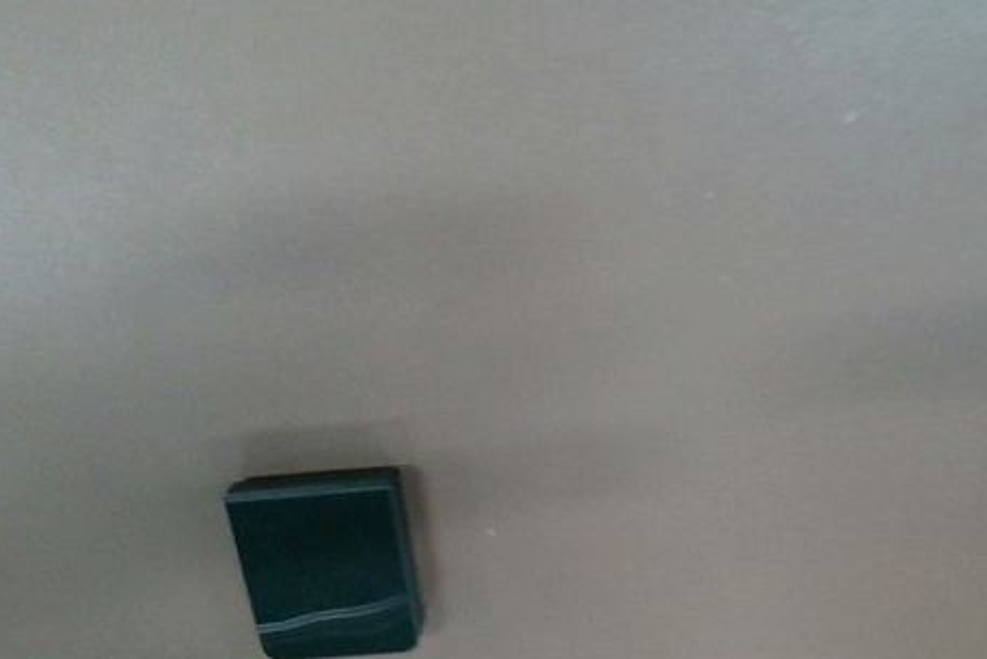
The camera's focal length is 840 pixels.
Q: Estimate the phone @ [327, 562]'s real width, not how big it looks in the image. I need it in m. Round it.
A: 0.07 m
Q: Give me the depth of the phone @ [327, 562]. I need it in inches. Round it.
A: 14 in
